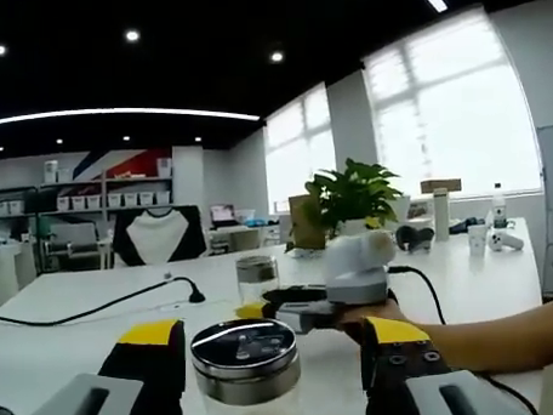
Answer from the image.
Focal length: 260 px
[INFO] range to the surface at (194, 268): 886 millimetres
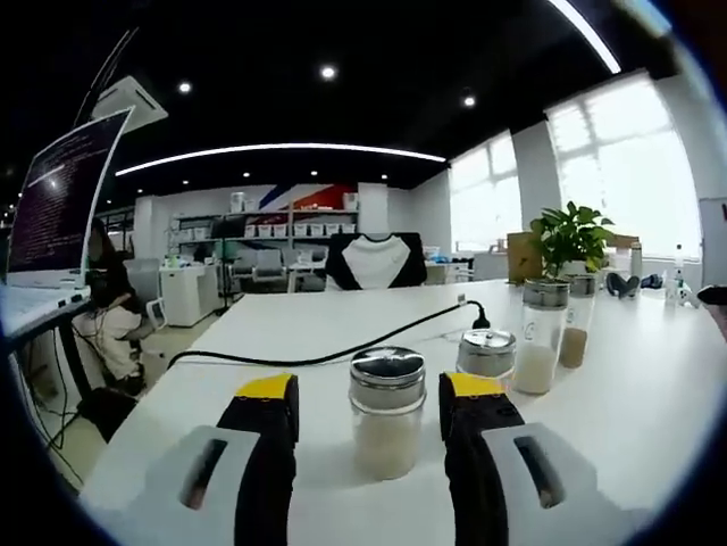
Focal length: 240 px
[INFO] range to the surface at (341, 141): 3804 millimetres
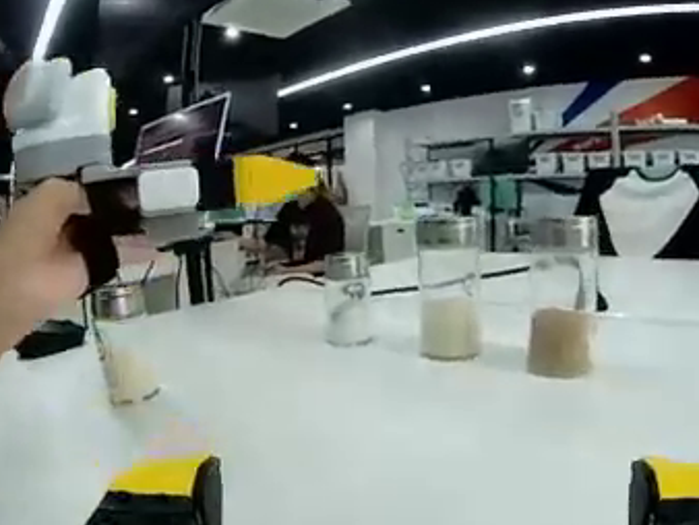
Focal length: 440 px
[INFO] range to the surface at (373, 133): 5926 millimetres
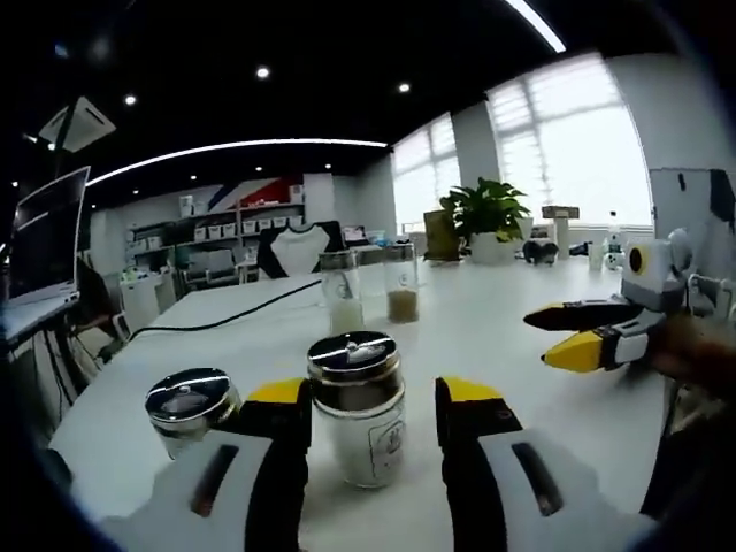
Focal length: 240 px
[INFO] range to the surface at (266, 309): 523 millimetres
